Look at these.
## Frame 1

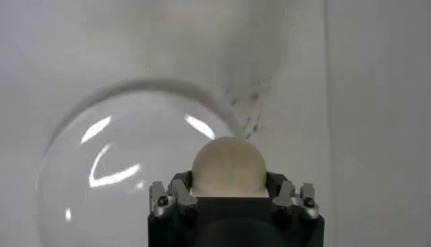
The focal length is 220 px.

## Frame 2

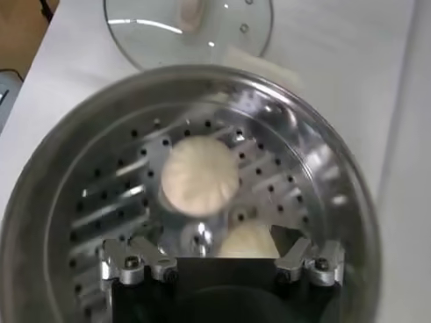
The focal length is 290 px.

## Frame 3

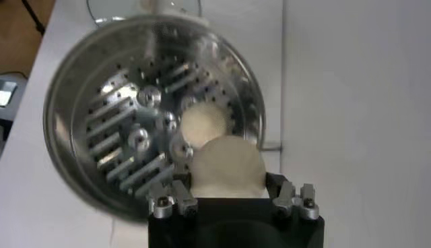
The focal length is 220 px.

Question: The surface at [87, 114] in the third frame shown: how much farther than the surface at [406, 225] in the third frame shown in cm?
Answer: 7.6

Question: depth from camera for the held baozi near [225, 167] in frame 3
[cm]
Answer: 21.0

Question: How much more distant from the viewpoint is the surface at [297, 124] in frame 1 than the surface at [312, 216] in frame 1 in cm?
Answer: 24.7

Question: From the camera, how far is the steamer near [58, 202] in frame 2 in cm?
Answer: 26.6

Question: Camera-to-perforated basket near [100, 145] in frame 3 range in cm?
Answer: 33.9

